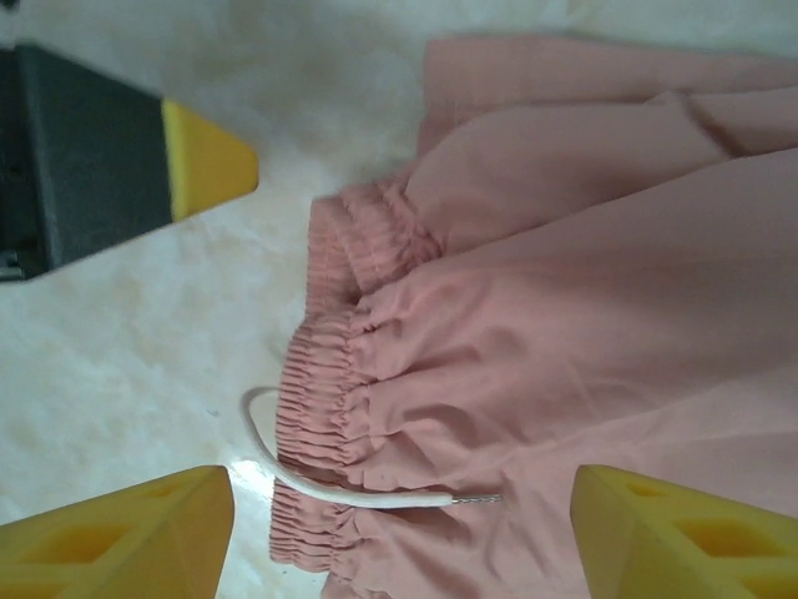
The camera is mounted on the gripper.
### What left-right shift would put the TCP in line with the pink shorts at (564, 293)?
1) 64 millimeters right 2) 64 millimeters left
1) 64 millimeters right

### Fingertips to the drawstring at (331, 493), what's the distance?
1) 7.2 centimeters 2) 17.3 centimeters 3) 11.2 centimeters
3) 11.2 centimeters

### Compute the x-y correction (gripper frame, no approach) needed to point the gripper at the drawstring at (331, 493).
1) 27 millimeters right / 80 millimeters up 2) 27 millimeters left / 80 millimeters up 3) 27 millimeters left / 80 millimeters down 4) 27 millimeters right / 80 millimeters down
3) 27 millimeters left / 80 millimeters down

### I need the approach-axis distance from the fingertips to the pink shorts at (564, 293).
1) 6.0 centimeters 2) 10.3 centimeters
2) 10.3 centimeters

